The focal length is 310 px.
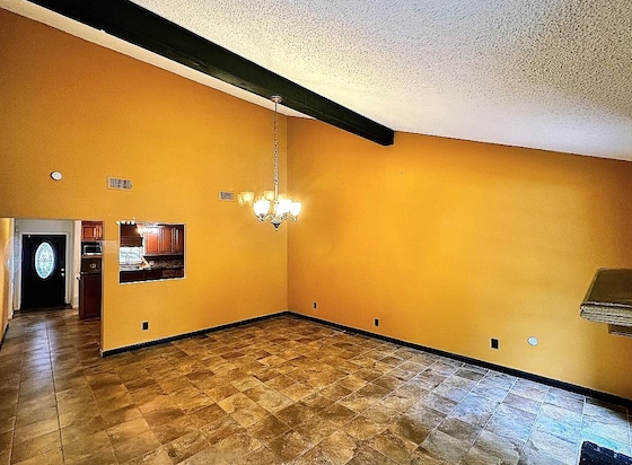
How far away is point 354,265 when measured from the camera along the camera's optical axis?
5756mm

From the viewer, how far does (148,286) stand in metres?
4.98

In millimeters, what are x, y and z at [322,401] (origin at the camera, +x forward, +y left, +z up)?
(3387, -66, -1857)

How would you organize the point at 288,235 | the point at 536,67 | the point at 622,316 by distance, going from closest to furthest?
the point at 622,316 → the point at 536,67 → the point at 288,235

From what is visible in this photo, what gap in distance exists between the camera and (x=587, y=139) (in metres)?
2.53

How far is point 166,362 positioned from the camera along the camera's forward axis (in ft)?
14.3

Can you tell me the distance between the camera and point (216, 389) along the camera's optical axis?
3.63 meters

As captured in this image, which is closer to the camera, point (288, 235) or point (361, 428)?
point (361, 428)

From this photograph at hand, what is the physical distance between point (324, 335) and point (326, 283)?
1.04 meters

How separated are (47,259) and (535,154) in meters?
11.1

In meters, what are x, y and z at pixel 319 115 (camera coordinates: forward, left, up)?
(3.75, -0.04, 1.39)

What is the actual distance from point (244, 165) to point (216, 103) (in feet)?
3.97

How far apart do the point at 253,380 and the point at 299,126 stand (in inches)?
201

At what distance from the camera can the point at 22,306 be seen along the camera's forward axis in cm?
788

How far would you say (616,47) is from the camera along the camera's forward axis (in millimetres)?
1187

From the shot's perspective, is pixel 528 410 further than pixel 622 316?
Yes

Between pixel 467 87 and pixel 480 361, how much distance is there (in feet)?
12.5

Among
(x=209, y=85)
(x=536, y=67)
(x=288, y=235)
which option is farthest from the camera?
(x=288, y=235)

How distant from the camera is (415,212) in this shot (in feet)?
16.1

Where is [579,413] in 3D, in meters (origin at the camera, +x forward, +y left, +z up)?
(3.16, -2.69, -1.85)

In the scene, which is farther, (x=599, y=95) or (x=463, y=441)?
(x=463, y=441)

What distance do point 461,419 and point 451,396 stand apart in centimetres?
44

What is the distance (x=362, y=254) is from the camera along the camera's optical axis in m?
5.62
